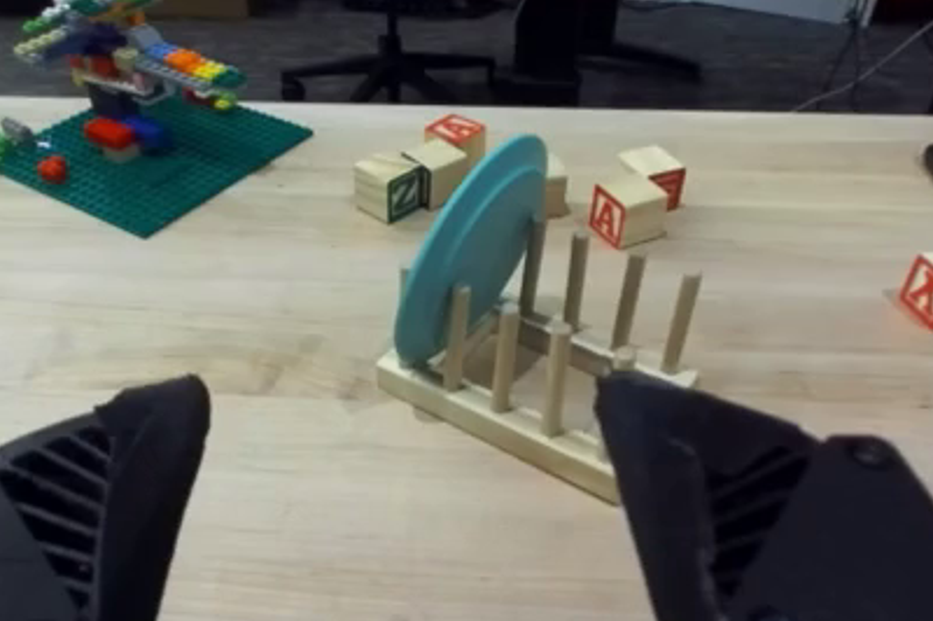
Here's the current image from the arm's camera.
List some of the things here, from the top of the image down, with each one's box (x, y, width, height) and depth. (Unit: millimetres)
- wooden alphabet block: [425, 114, 60, 52]; 535 mm
- blue plate: [394, 135, 154, 229]; 347 mm
- wooden alphabet block: [404, 138, 67, 72]; 515 mm
- wooden alphabet block: [618, 145, 68, 65]; 510 mm
- wooden alphabet block: [355, 154, 74, 70]; 498 mm
- wooden alphabet block: [543, 154, 26, 65]; 505 mm
- wooden alphabet block: [590, 175, 77, 72]; 476 mm

